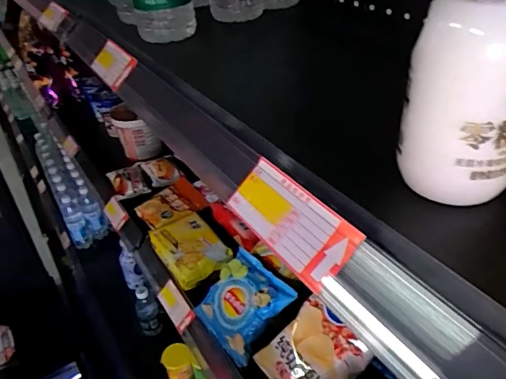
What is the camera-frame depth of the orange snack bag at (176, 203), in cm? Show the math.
Edges: (146, 224), (197, 189)
Real size across the line of sight ~ 12.0 cm
Size in pixels = sqrt((197 - 146)**2 + (224 - 189)**2) = 62 px
Focal length ~ 450 px
Depth = focal length * real size / size in pixels = 450 * 12.0 / 62 = 87.1 cm
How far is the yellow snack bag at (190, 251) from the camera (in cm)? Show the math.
Edges: (151, 230), (194, 287)
Real size across the line of sight ~ 12.0 cm
Size in pixels = sqrt((194 - 151)**2 + (287 - 230)**2) = 71 px
Depth = focal length * real size / size in pixels = 450 * 12.0 / 71 = 76.1 cm
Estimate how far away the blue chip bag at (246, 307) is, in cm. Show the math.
Edges: (271, 272), (219, 342)
Real size across the line of sight ~ 12.7 cm
Size in pixels = sqrt((271 - 219)**2 + (342 - 272)**2) = 87 px
Depth = focal length * real size / size in pixels = 450 * 12.7 / 87 = 65.7 cm
